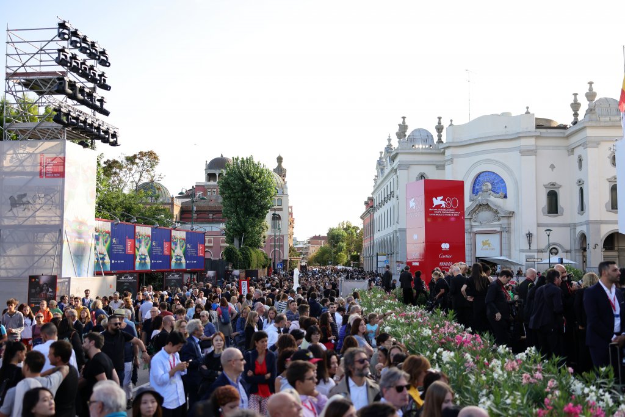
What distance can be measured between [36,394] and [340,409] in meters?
2.70

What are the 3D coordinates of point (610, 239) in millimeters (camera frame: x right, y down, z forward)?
(24753, 2534, 50594)

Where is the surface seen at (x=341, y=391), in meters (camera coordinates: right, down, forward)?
(0.29, 1.84, 6.13)

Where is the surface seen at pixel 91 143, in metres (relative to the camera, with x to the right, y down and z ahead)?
(-12.62, -3.73, 34.84)

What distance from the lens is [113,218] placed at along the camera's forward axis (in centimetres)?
5262

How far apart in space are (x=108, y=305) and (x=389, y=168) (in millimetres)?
59705

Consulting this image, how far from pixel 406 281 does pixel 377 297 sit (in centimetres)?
109

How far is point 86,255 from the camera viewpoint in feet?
84.1

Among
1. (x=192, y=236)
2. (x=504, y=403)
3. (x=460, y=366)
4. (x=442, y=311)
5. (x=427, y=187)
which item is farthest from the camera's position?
(x=192, y=236)

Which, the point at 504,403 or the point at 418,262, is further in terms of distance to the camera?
the point at 418,262

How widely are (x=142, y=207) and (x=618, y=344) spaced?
54.0 meters

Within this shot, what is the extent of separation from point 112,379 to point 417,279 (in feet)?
43.6

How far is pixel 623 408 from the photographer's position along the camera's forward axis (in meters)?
4.89

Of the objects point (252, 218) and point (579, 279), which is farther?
point (252, 218)

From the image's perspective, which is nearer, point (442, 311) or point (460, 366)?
point (460, 366)

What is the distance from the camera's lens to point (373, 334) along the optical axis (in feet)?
35.0

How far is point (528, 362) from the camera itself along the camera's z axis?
6.71m

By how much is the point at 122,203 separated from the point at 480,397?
51290mm

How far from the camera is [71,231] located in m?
24.4

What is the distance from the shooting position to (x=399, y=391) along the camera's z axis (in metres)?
4.96

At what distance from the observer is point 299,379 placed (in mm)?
5453

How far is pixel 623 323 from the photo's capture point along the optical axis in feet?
29.6

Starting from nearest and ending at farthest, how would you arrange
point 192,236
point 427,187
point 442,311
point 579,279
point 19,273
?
point 442,311
point 427,187
point 19,273
point 579,279
point 192,236
